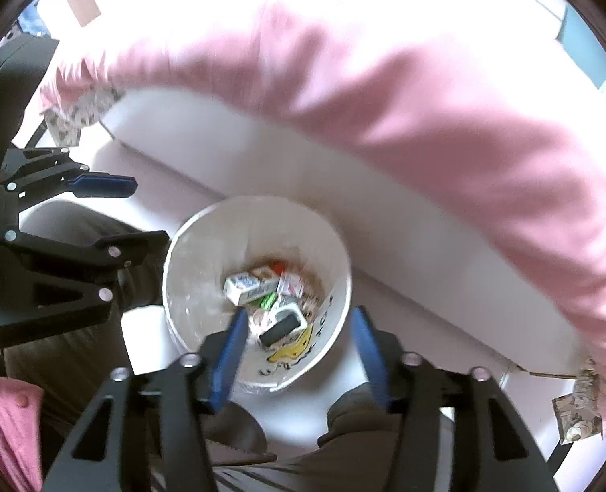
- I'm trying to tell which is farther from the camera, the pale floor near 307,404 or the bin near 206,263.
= pale floor
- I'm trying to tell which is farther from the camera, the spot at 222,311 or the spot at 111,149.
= spot at 111,149
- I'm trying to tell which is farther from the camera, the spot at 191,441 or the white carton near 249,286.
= white carton near 249,286
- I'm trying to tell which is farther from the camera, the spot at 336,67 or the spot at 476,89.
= spot at 336,67
